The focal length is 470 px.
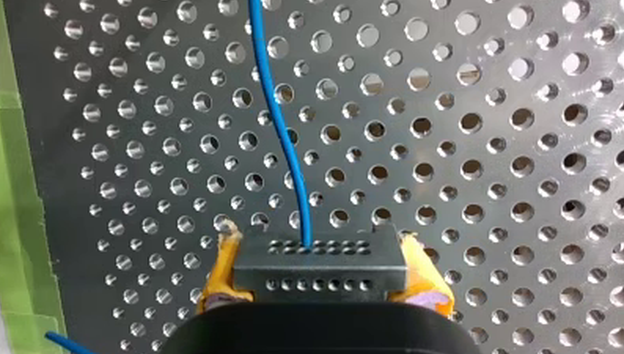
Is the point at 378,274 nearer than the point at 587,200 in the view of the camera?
Yes

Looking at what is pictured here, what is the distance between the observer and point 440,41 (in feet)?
0.65

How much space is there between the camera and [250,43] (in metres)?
0.21

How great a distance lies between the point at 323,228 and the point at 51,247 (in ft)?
0.51

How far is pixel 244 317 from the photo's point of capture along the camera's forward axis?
0.08m

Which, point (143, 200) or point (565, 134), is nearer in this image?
point (565, 134)

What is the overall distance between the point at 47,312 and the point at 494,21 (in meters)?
0.28

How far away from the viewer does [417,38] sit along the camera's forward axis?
200 millimetres

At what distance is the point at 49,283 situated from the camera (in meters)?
0.27

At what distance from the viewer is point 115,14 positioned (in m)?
0.23

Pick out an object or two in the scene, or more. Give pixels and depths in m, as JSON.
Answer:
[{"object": "connector", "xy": [323, 276], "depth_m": 0.111}]

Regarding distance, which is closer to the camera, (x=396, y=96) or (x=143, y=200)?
(x=396, y=96)

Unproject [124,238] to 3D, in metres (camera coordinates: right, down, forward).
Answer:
(-0.100, 0.033, 0.252)

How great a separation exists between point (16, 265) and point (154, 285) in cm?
8.7

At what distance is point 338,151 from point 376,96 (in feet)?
0.10

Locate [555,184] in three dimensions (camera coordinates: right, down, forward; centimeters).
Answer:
(10.4, 0.3, 20.2)

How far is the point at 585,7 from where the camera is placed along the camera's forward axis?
0.18 metres

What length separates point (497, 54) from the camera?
0.20 metres
